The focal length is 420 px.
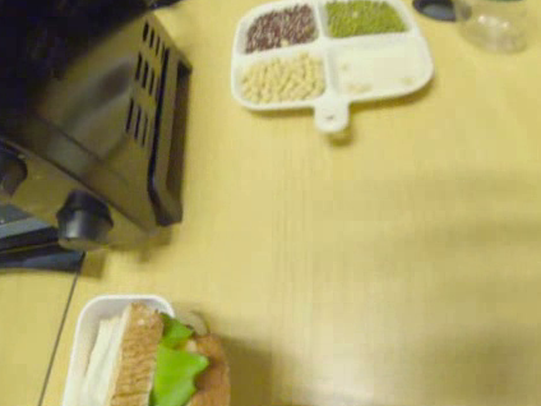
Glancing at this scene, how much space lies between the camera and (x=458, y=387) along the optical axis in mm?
178

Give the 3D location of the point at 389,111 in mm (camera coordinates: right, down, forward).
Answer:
(89, -74, 281)

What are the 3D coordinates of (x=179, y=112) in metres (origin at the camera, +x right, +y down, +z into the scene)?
(-0.076, -0.092, 0.355)

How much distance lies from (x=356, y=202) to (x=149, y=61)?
0.648ft

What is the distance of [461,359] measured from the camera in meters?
0.186

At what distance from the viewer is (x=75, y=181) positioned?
0.201 m

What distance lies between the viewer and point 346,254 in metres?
0.239

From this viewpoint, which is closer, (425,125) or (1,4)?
(1,4)

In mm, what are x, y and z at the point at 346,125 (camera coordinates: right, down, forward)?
(52, -57, 264)

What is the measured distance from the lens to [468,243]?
0.219 m

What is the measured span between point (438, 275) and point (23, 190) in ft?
0.787

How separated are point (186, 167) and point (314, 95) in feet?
0.389

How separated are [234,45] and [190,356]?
1.141 feet

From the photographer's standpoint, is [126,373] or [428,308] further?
[428,308]

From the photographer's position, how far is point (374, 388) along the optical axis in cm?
19.1

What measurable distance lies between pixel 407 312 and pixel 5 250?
0.330 m

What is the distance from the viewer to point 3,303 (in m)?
0.323

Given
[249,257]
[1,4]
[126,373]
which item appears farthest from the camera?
[249,257]

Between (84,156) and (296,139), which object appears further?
(296,139)

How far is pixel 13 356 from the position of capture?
0.284 meters

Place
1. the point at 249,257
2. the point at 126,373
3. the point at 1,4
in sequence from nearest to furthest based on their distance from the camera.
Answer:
the point at 126,373, the point at 1,4, the point at 249,257

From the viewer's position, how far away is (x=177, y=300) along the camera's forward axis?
26.1 cm

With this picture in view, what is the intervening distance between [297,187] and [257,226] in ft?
0.133
